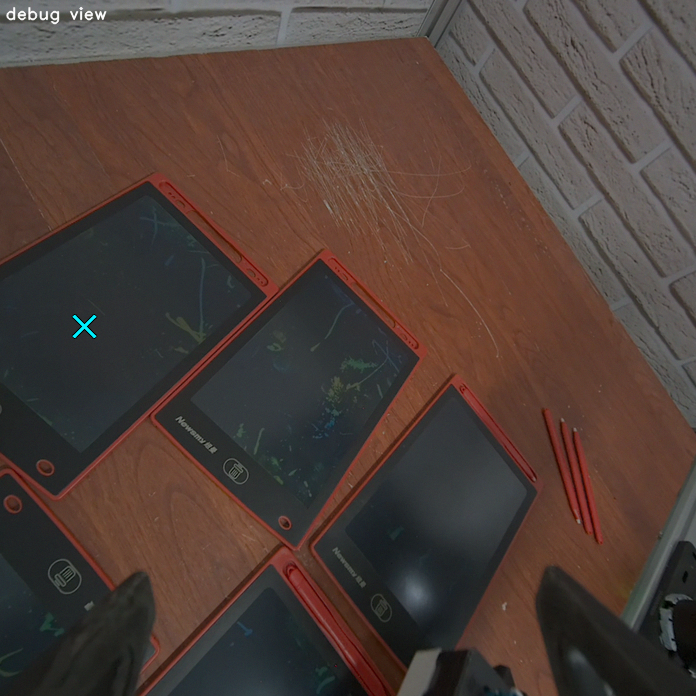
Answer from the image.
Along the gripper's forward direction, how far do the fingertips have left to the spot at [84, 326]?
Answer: Something like 20.2 cm.
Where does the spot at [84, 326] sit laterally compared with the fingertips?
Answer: Probably 19.4 cm to the left.
